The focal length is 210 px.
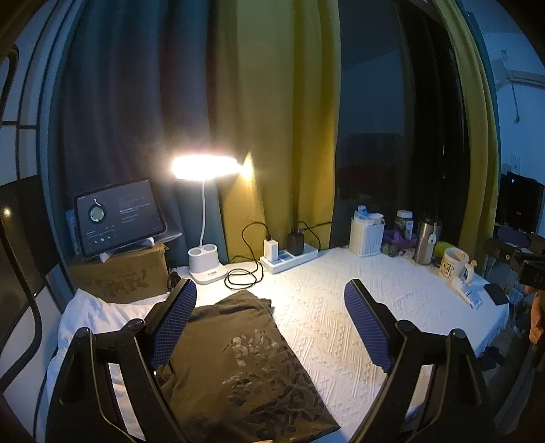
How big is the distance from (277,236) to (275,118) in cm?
35.7

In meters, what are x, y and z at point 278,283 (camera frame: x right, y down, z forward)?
(0.021, 0.161, 0.558)

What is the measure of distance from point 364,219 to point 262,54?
1.875 ft

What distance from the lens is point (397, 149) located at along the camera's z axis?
80.2 cm

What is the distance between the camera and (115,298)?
15.43 inches

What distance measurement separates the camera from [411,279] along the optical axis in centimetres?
50.8

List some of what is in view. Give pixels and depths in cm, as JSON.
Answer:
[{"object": "white basket", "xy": [366, 235], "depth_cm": 63.3}, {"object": "lit desk lamp", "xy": [204, 167], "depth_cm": 45.2}, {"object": "tablet", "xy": [119, 218], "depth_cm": 42.1}, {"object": "power strip", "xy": [290, 255], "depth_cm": 64.8}, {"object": "white textured table cover", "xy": [341, 323], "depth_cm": 40.2}, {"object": "folded dark olive garment", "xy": [238, 358], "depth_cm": 29.2}]

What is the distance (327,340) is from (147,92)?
0.692 m

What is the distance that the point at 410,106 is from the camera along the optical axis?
812mm

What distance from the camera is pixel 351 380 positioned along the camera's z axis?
26.6 centimetres

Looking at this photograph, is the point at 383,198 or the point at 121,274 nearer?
the point at 121,274

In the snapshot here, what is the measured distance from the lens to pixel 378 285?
1.668ft

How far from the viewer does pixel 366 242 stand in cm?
64.3

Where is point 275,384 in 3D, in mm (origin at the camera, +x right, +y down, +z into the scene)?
(8, 240, 247)

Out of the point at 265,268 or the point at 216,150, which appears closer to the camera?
the point at 216,150

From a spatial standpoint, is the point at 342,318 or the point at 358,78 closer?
the point at 342,318

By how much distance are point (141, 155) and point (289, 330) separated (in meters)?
0.561

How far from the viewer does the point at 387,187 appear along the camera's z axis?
0.801 metres
